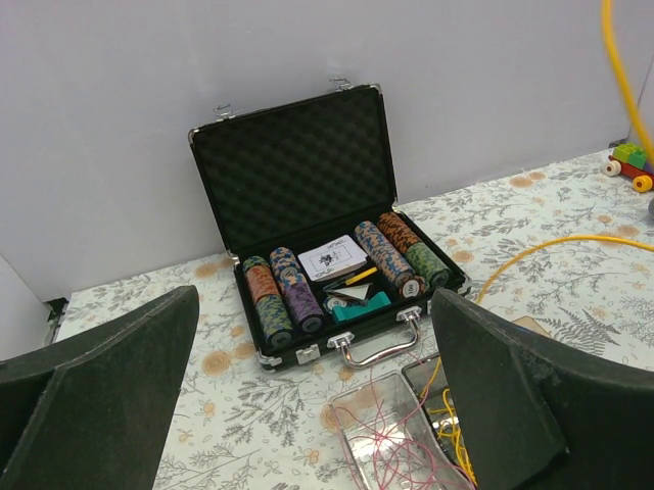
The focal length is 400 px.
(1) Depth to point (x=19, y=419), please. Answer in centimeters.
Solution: 6.1 cm
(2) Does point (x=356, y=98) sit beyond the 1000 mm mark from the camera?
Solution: no
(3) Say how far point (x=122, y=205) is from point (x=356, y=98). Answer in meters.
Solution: 0.408 m
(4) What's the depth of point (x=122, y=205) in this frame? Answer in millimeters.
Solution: 642 mm
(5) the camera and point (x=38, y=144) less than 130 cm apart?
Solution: yes
